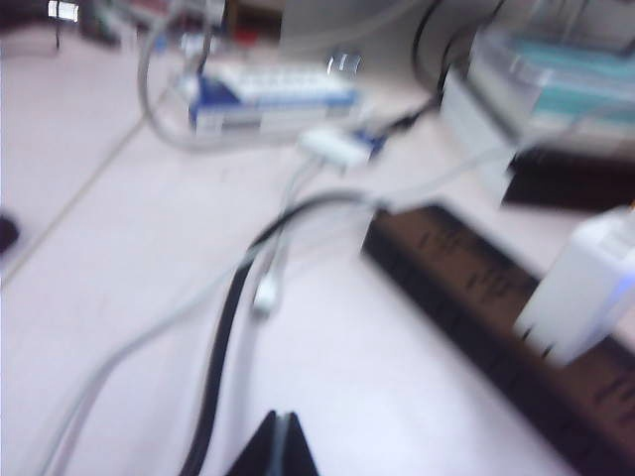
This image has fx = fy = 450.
**Question:** Is the white power strip at pixel 269,99 more remote from the camera than pixel 592,422? True or false?
**Answer:** true

**Question:** pixel 222,59 or the charger at pixel 585,288 nearer to camera
**Answer:** the charger at pixel 585,288

**Question:** For this image, determine the depth of pixel 416,351. [centimeters] No need to be exact. Say it as you would aloud.
**Answer:** twenty-six centimetres

**Question:** dist pixel 592,422 to pixel 424,199 (centimeters)? No need to be exact. Say it as you would aloud.
**Answer:** twenty-three centimetres

**Question:** Tell me the distance from the viewpoint to pixel 296,274. [centimeters] No need to be exact. Say it as you would aloud.
**Answer:** thirty centimetres

**Question:** Of pixel 424,199 and pixel 561,44, which has the smaller depth?
**Answer:** pixel 424,199

**Question:** How far off is the charger at pixel 585,288 from pixel 296,274 (centimeters)? No need to be exact. Say it as you would aloud.
**Answer:** sixteen centimetres

